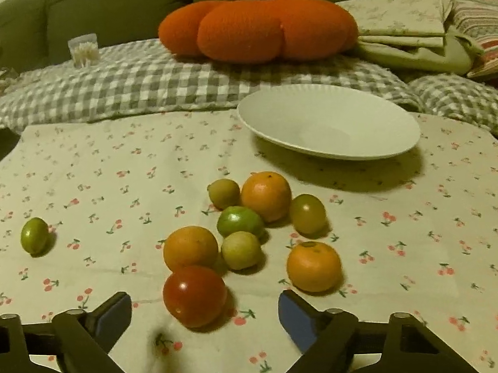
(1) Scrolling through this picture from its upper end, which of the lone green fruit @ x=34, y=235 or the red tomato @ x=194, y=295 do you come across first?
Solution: the lone green fruit
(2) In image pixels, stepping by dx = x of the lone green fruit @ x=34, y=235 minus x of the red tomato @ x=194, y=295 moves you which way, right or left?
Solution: left
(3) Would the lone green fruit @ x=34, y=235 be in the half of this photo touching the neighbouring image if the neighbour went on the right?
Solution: no
